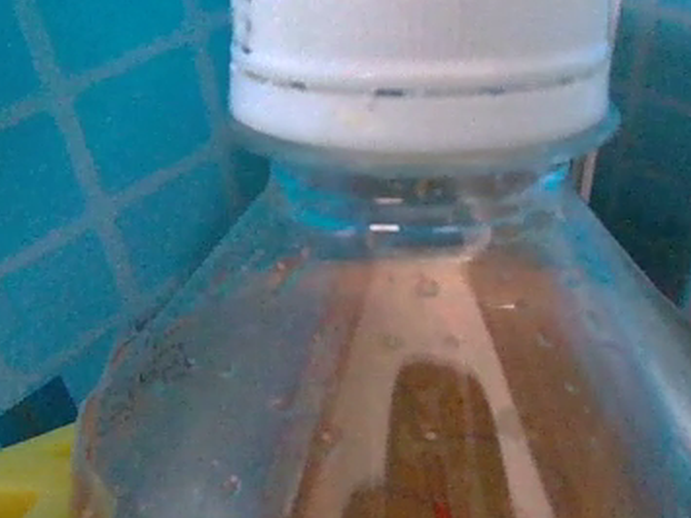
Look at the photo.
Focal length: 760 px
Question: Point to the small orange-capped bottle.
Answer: This image doesn't seem to have a small orange-capped bottle in it.

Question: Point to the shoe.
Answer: I can't spot any shoe.

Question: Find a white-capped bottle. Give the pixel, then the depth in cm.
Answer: (415,355), 6.5 centimetres

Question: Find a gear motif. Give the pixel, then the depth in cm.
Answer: I'd need a view that shows the gear motif, and this one doesn't.

